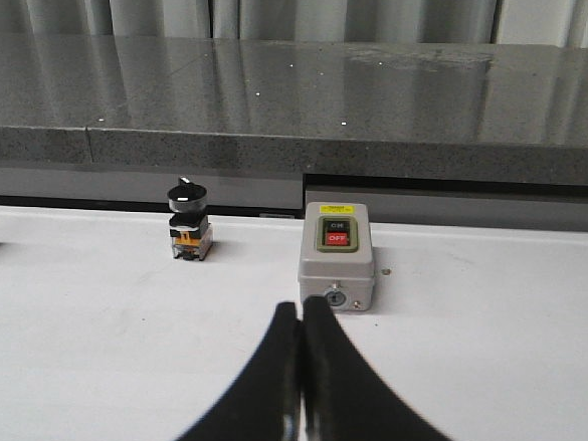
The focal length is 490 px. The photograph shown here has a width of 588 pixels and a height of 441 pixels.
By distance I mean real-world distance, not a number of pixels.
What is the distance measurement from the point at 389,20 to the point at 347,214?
2.691 feet

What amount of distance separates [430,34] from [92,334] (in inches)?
38.50

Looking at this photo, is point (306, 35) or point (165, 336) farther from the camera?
point (306, 35)

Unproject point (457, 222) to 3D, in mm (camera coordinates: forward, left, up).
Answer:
(530, -175, -2)

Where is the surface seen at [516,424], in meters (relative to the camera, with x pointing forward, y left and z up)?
(0.309, -0.136, -0.124)

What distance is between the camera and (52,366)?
0.350 meters

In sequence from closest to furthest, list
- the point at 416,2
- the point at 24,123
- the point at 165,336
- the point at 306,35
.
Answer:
1. the point at 165,336
2. the point at 24,123
3. the point at 416,2
4. the point at 306,35

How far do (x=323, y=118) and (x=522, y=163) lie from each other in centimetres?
21.0

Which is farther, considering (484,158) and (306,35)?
(306,35)

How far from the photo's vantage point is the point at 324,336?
9.3 cm

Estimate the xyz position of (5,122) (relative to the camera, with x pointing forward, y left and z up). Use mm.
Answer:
(524, 303, 104)

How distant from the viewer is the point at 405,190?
521 millimetres

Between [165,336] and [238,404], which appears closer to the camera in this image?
[238,404]

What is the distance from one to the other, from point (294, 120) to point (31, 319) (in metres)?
0.315

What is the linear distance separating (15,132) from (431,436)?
0.555 meters

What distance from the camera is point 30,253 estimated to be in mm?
476

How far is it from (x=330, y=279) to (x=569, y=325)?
0.189 m

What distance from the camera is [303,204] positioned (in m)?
0.546

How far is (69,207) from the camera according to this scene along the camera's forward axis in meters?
0.567

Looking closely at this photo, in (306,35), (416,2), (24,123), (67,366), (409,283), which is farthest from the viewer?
(306,35)

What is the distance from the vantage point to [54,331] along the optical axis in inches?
15.02

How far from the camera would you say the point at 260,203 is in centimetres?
54.7

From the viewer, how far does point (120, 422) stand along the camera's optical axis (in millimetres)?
310
